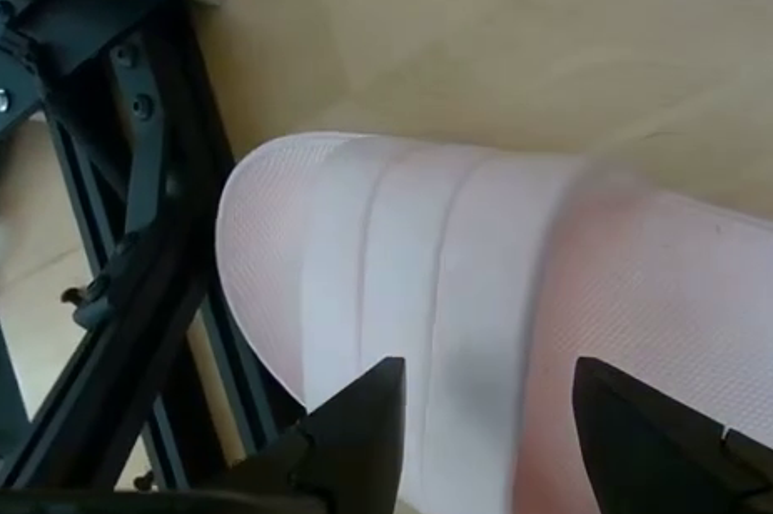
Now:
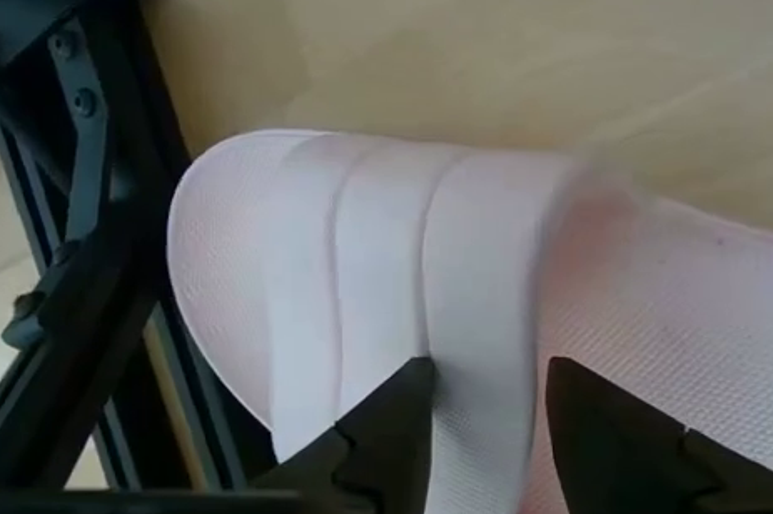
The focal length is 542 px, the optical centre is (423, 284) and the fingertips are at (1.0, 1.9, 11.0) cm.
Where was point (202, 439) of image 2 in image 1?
[243, 419]
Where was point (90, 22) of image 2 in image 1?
[149, 35]
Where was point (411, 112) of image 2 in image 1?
[442, 114]
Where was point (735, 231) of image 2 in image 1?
[734, 220]
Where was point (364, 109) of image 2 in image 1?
[399, 111]
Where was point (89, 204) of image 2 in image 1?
[147, 197]
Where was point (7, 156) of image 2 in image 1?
[64, 157]
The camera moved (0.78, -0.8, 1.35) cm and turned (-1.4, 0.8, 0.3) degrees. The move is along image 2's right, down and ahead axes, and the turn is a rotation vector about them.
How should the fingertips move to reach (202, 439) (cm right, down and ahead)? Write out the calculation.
Same point in image 1: (243, 419)
Lens distortion: small
Corrected for the turn = (243, 419) rotated by (1.4, -0.8, -0.3) degrees = (236, 407)
Parallax in x = 236 - 202 = 34 px
Pixels from centre = 236 - 423 = -187 px
Depth = (focal length * move right - pixels from centre * move ahead) / parallax = (542 * 0.78 - (-187) * 1.35) / 34 = (422.76 - (-252.45)) / 34 = 675.21 / 34 = 19.9 cm
Right of the camera = (x - centre x) * depth / focal length = (202 - 423) * 19.9 / 542 = -8.1 cm
Down from the camera = (y - centre y) * depth / focal length = (439 - 284) * 19.9 / 542 = 5.7 cm
Offset = (right, down, depth) - fingertips = (-8.1, 5.7, 19.9) - (1.0, 1.9, 11.0) = (-9.1, 3.8, 8.9) cm
Between the fingers? no
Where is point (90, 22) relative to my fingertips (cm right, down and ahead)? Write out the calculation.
Same point in image 1: (149, 35)
Lens distortion: small
Corrected for the turn = (149, 35) rotated by (1.4, -0.8, -0.3) degrees = (135, 18)
Parallax in x = 135 - 90 = 45 px
Pixels from centre = 135 - 423 = -288 px
Depth = (focal length * move right - pixels from centre * move ahead) / parallax = (542 * 0.78 - (-288) * 1.35) / 45 = (422.76 - (-388.8)) / 45 = 811.56 / 45 = 18.0 cm
Right of the camera: about -11.2 cm
Down from the camera: about -8.8 cm
Offset = (right, down, depth) - fingertips = (-11.2, -8.8, 18.0) - (1.0, 1.9, 11.0) = (-12.2, -10.7, 7.0) cm
Between the fingers? no
